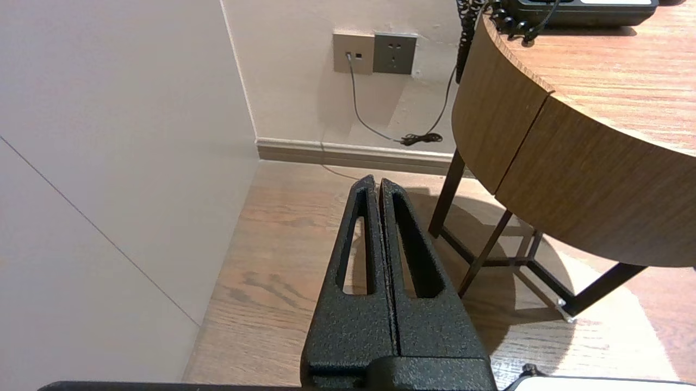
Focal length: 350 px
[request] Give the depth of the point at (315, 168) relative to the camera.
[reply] 120.0 centimeters
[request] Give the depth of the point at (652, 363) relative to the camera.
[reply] 78.8 centimeters
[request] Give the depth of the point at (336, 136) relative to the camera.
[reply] 115.0 centimeters
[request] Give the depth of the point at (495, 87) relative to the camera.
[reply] 39.2 centimeters
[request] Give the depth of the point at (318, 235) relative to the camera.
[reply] 101.5 centimeters
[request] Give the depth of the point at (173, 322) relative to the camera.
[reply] 60.0 centimeters
